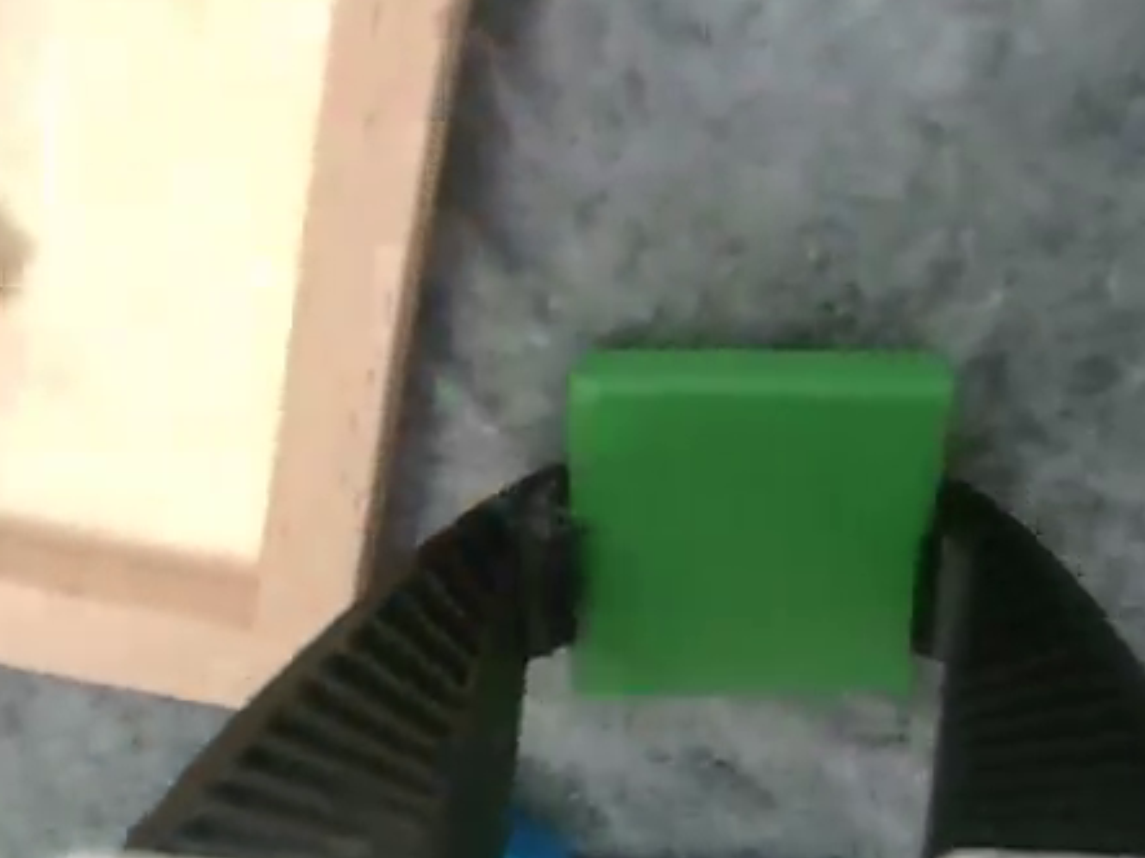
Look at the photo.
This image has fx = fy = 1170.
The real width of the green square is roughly 3.3 centimeters.
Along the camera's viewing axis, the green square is 10.7 centimeters out.
